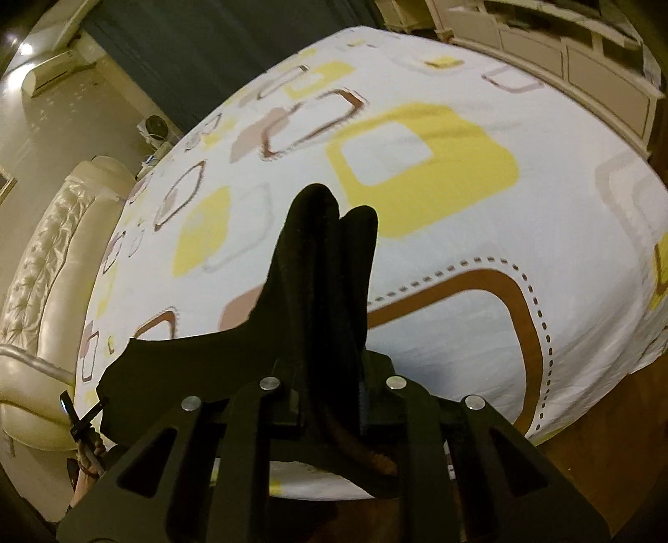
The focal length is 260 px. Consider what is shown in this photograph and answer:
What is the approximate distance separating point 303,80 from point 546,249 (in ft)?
2.69

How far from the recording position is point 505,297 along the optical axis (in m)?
0.18

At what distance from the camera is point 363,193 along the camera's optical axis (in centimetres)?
30.1

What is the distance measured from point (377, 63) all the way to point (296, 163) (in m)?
0.40

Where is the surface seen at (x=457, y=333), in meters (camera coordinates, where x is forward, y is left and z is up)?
(0.185, -0.099, -0.051)

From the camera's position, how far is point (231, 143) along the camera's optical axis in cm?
64.8

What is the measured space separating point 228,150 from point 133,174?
175.0 cm

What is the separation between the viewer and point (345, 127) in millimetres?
393

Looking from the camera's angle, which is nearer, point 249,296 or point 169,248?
point 249,296

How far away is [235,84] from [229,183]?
8.087 ft

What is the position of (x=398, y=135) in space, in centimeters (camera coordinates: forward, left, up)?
(32.2, -9.1, 18.8)

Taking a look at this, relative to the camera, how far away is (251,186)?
17.51 inches

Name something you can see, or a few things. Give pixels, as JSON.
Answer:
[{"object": "black pants", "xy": [329, 259]}]

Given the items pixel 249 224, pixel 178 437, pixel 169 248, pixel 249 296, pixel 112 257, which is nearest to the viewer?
pixel 178 437

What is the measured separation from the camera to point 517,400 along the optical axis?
138 mm

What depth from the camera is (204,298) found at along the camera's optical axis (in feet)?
1.20

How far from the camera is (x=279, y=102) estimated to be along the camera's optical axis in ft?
2.12

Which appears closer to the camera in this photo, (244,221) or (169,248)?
(244,221)
